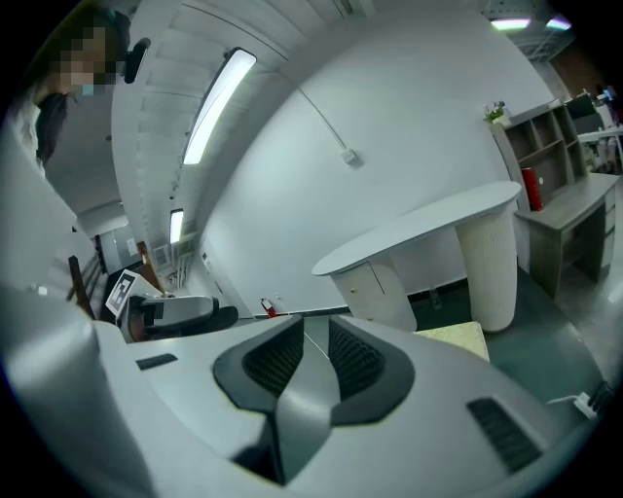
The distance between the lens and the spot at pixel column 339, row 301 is 153.9 cm.
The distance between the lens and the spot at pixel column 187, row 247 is 337.0 cm.
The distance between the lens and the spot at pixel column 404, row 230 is 65.8 cm.
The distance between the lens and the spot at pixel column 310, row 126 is 103.8 cm.
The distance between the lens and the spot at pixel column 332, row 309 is 161.9 cm.
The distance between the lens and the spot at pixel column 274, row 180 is 139.7 cm.
